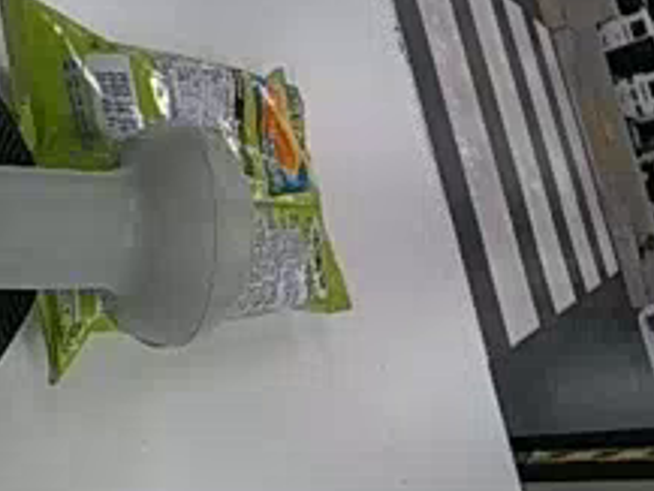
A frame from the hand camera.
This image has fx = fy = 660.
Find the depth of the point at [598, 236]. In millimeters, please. 5700
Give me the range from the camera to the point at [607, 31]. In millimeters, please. 8515
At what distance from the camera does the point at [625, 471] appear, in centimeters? 214.9
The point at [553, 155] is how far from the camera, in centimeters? 501.1
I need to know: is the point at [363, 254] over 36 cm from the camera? Yep
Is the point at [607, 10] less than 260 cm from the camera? Nope
